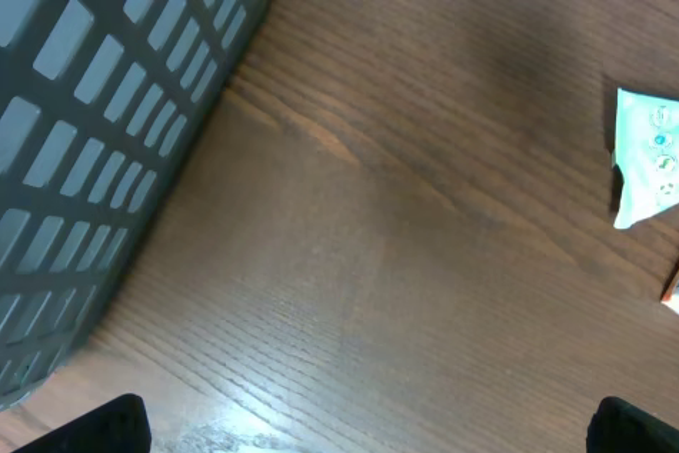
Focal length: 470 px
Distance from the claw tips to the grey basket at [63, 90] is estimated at 15.7 cm.
